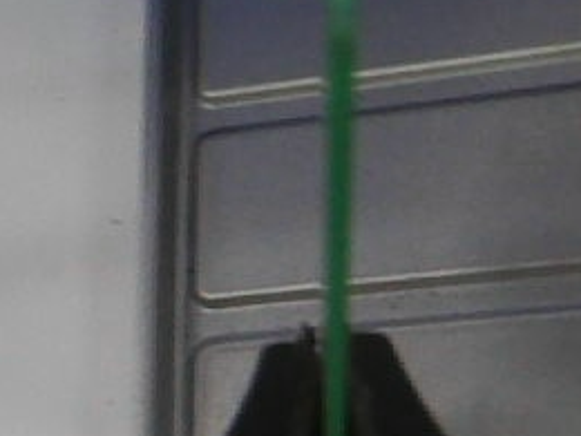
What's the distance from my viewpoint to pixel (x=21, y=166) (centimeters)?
24.8 cm
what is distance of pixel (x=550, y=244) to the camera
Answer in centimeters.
21.1 cm
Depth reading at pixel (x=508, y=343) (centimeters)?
20.8 cm
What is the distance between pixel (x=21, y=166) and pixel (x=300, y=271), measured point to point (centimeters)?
7.1 cm
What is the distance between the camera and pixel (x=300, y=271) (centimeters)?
22.3 cm
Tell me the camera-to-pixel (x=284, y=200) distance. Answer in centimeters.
22.8 cm
